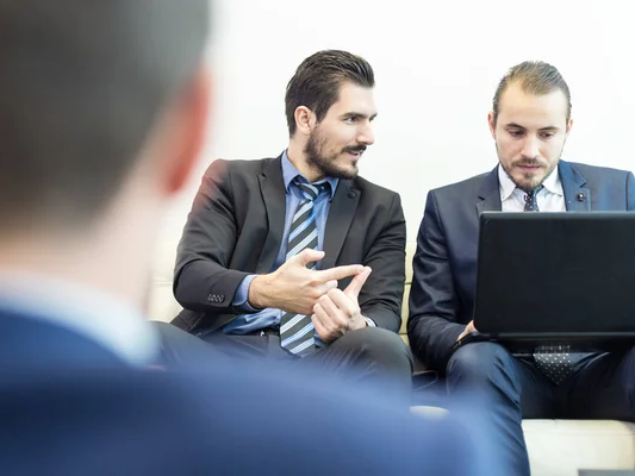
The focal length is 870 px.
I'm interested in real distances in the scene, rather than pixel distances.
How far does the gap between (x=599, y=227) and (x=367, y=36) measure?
127 centimetres

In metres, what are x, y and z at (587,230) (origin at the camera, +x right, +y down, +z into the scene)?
(0.55, -0.02, 1.77)

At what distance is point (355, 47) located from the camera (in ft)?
9.15

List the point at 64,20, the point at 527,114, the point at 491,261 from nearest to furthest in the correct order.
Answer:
the point at 64,20, the point at 491,261, the point at 527,114

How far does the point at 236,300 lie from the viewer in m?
2.10

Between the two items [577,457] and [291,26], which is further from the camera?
[291,26]

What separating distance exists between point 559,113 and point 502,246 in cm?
72

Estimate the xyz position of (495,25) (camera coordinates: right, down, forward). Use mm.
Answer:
(571, -684, 2800)

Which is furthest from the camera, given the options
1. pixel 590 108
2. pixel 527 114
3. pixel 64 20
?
pixel 590 108

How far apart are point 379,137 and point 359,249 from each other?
0.61m

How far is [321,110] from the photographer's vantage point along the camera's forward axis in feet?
8.32

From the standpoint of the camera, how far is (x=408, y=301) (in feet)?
8.32

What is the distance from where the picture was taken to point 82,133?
357 mm

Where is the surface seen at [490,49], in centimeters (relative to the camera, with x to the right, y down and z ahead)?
(56, -61, 280)

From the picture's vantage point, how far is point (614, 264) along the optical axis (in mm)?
1784

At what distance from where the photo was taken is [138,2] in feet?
1.17

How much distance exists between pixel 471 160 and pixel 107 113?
253 centimetres

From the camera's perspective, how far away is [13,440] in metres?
0.32

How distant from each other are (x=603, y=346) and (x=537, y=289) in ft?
0.86

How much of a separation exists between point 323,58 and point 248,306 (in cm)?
85

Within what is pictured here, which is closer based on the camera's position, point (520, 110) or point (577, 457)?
point (577, 457)

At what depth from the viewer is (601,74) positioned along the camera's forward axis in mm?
2802
